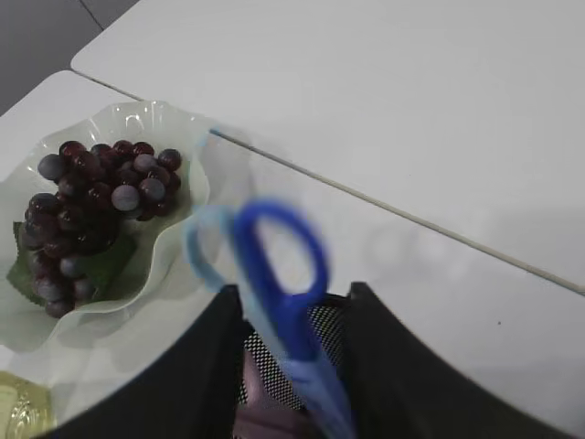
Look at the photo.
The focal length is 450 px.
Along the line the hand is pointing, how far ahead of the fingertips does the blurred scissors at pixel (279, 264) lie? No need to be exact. about 17 cm
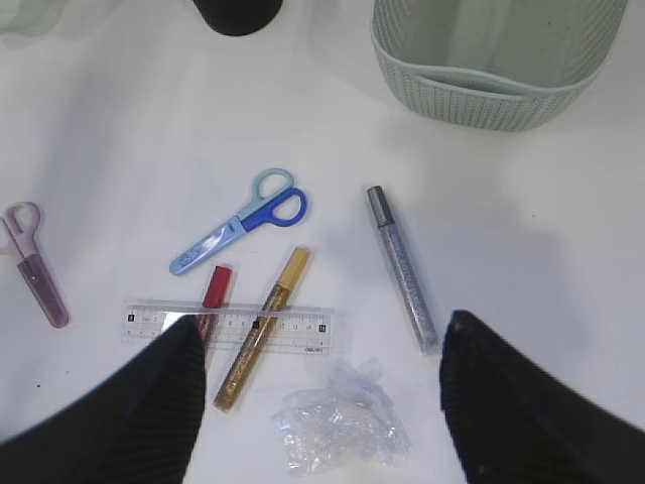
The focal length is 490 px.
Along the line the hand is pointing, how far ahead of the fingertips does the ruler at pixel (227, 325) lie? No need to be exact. about 21 cm
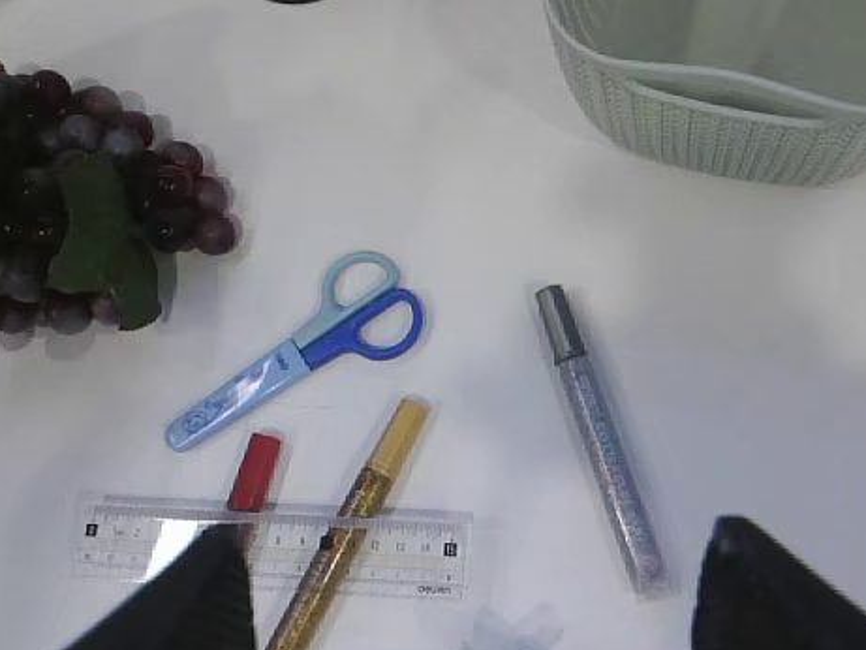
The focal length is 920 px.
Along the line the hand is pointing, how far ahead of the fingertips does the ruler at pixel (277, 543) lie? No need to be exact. about 21 cm
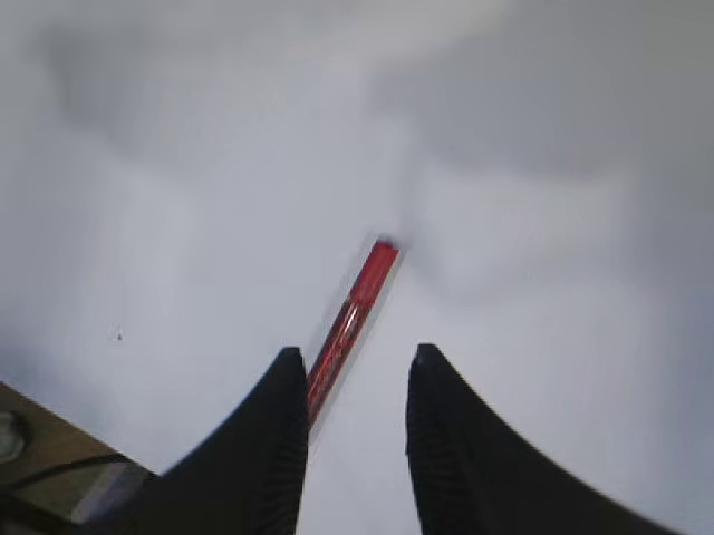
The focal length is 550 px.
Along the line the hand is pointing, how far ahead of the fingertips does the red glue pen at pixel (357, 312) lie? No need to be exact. about 14 cm
